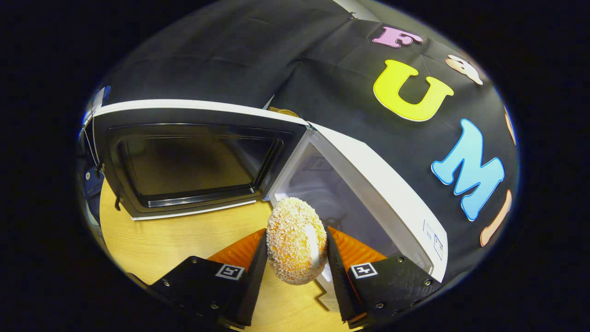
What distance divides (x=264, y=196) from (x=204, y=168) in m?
0.18

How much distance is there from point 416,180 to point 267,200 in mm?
528

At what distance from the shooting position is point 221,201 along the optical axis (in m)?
0.27

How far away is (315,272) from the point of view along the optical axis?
9.7 cm

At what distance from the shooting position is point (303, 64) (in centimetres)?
64.9

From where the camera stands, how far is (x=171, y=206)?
19.9cm

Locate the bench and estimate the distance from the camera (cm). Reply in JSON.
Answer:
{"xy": [184, 240], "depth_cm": 19.0}

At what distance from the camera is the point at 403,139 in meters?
0.46

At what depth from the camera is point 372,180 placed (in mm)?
185

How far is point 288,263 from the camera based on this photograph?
96 mm

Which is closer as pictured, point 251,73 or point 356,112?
point 356,112

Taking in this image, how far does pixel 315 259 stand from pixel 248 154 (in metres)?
0.20

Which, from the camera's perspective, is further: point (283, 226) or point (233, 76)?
point (233, 76)

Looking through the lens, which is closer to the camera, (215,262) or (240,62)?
(215,262)

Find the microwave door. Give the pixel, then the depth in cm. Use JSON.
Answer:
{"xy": [193, 159], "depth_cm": 18.2}

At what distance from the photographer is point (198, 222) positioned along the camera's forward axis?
0.24 meters

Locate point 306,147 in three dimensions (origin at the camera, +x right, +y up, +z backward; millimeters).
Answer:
(22, 48, -281)

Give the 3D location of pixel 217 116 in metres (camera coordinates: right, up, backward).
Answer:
(-0.094, 0.073, -0.153)

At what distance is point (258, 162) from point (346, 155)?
0.16 m
